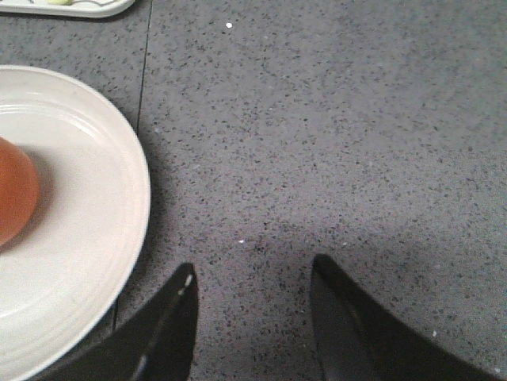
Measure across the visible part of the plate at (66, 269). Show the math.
True span ≈ 16.1 cm
Edges: (74, 79), (74, 344)
Span in pixels = 344 - 79 = 265 px
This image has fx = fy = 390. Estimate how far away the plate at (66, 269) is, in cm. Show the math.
Depth = focal length × true span / span in pixels = 390 × 16.1 / 265 = 23.7 cm
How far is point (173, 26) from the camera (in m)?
0.32
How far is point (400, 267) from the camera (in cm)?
24.8
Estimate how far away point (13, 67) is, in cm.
25.9
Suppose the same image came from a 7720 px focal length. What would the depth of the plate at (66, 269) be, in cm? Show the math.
Depth = focal length × true span / span in pixels = 7720 × 16.1 / 265 = 469.0 cm
